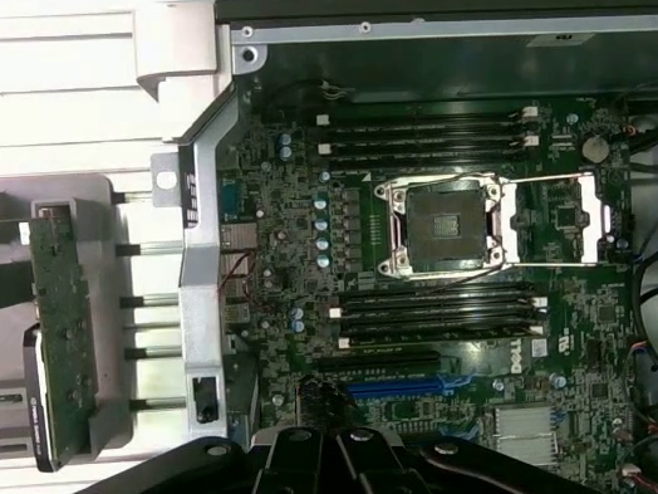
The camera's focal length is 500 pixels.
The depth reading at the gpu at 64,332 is 30.3 cm.
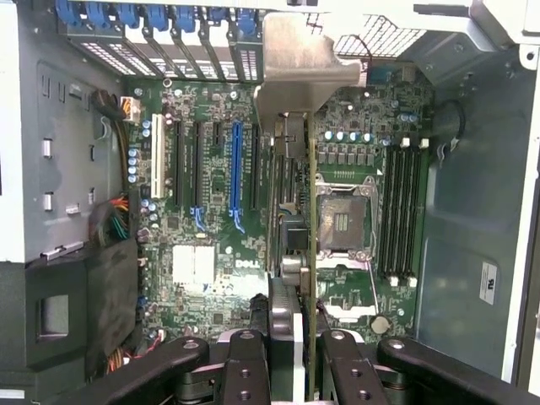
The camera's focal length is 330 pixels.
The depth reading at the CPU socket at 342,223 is 36.0 cm.
